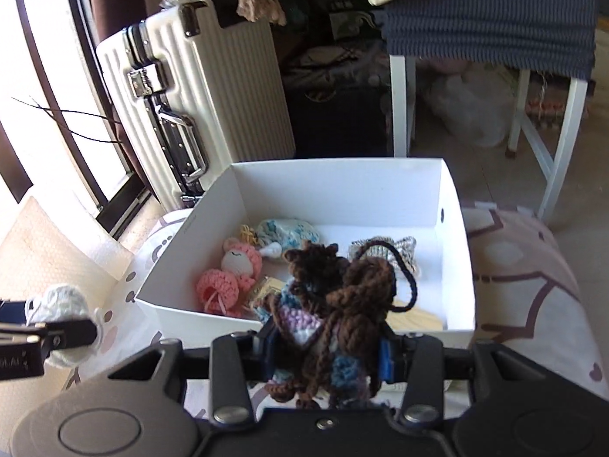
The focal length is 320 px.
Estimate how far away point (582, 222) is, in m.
0.629
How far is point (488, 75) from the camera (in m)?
0.865
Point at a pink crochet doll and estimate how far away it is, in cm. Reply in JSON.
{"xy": [219, 288], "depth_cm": 34.0}
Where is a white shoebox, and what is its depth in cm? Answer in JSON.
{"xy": [350, 199], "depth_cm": 44.7}
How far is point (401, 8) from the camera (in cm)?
38.7
